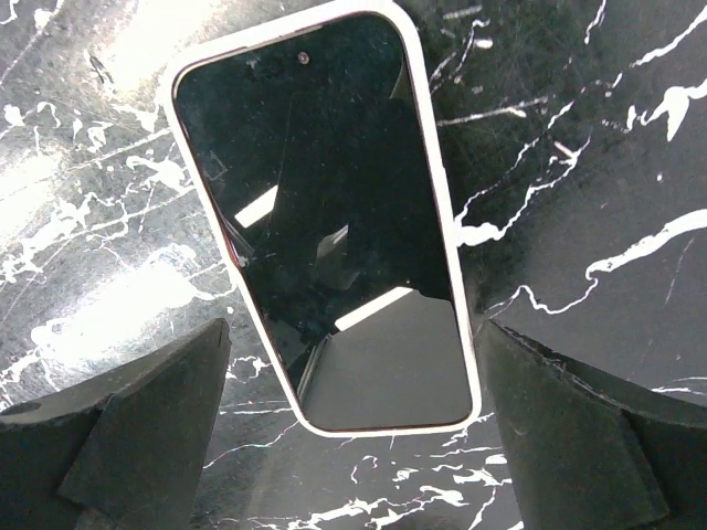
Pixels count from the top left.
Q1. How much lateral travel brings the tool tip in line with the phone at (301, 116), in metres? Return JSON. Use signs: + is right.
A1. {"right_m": -0.014}

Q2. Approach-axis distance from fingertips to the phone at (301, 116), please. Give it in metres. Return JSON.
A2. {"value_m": 0.031}

